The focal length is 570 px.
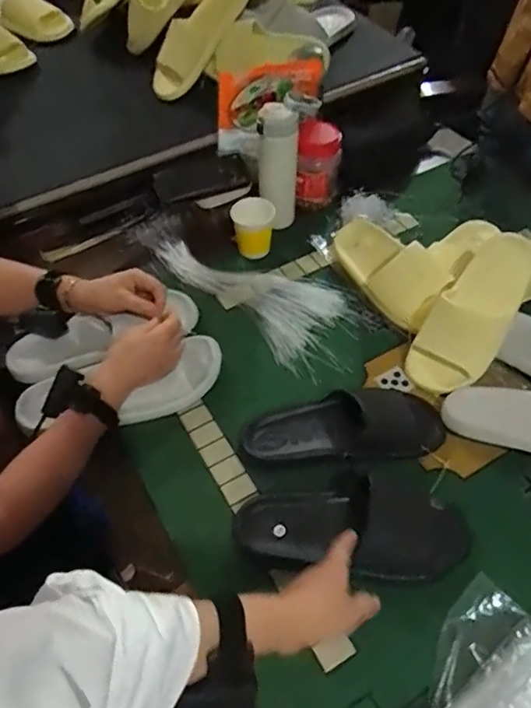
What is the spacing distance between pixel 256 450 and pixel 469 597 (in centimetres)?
29.3

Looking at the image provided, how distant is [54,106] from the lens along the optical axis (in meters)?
1.120

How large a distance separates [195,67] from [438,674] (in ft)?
3.318

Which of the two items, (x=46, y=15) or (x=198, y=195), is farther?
(x=46, y=15)

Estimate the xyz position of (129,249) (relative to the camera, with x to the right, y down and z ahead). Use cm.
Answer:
(-23.6, -18.2, 98.4)

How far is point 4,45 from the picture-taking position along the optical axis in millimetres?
1070

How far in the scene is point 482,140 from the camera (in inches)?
43.44

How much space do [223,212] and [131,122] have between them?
0.273 meters

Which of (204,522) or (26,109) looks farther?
(26,109)

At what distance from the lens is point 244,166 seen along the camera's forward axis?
1.043 meters

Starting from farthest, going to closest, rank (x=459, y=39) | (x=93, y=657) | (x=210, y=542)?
(x=459, y=39)
(x=210, y=542)
(x=93, y=657)

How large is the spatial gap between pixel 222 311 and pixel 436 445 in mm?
375

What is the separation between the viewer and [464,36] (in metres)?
1.359

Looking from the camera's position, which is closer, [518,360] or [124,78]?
[518,360]

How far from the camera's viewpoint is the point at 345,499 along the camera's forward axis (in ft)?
2.210

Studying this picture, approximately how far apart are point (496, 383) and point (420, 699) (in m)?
0.406

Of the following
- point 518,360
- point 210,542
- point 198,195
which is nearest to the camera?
point 210,542

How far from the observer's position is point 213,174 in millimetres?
1022

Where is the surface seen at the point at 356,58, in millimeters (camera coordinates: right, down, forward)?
(187, -603, 1154)

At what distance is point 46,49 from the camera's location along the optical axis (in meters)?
1.144

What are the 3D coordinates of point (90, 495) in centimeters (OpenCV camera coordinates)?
(-21.2, 17.1, 68.6)

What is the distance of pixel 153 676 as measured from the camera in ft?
1.181
